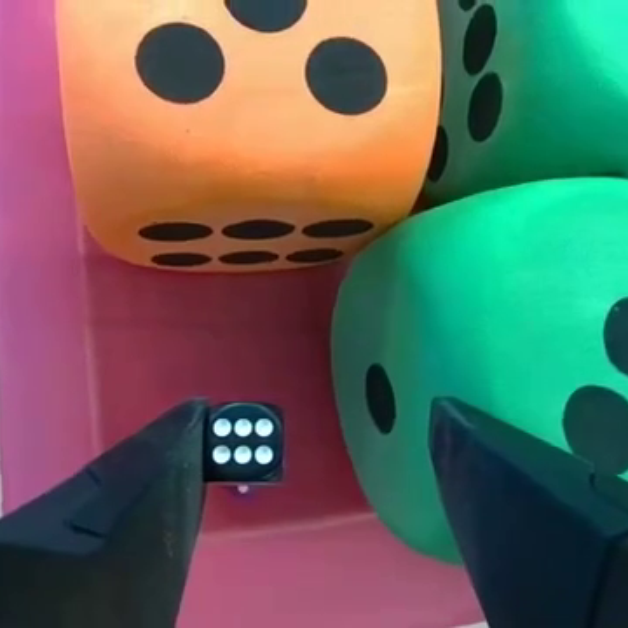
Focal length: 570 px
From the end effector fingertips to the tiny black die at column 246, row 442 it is 1.8 cm.
